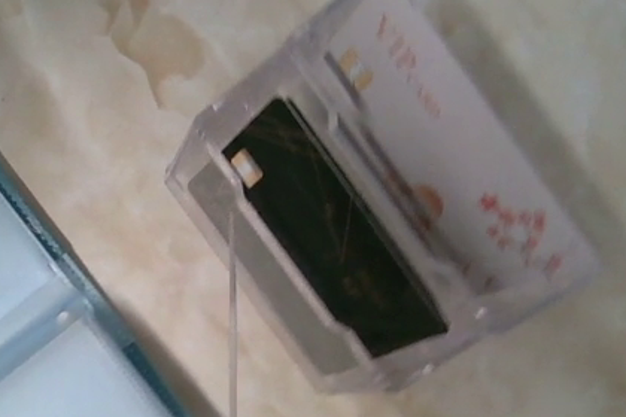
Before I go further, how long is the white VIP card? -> 94 mm
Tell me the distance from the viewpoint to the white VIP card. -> 168 mm
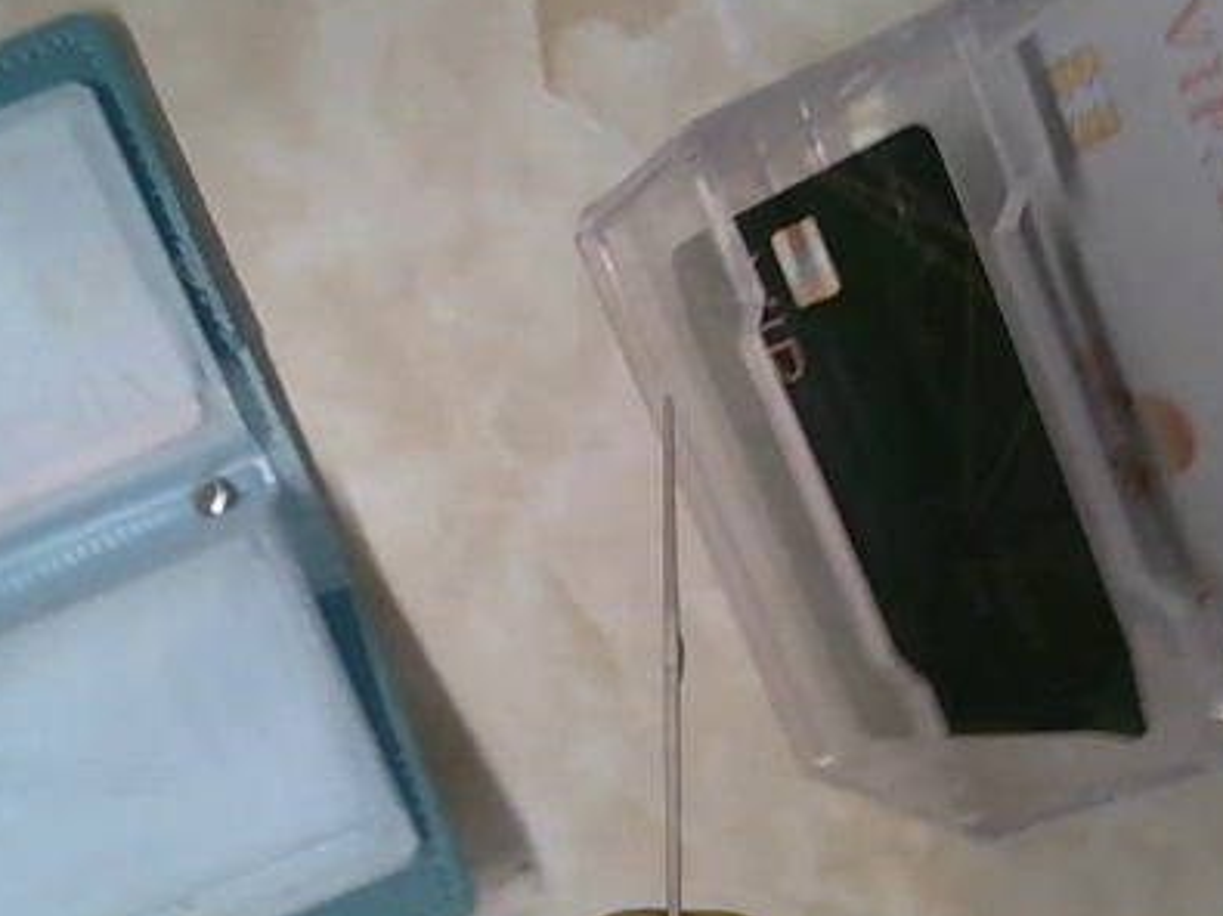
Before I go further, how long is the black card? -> 81 mm
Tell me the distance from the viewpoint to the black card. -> 160 mm
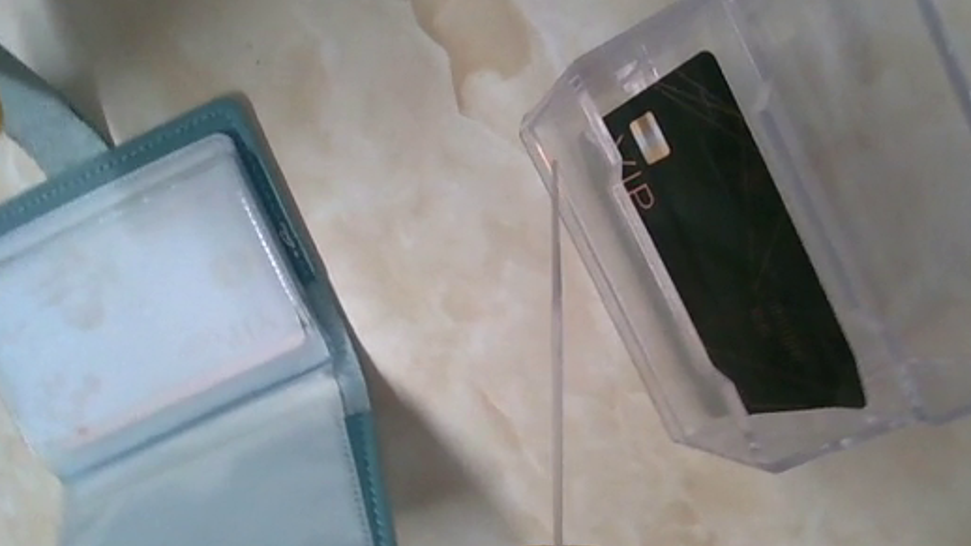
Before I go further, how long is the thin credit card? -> 85 mm
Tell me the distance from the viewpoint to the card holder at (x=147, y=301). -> 208 mm
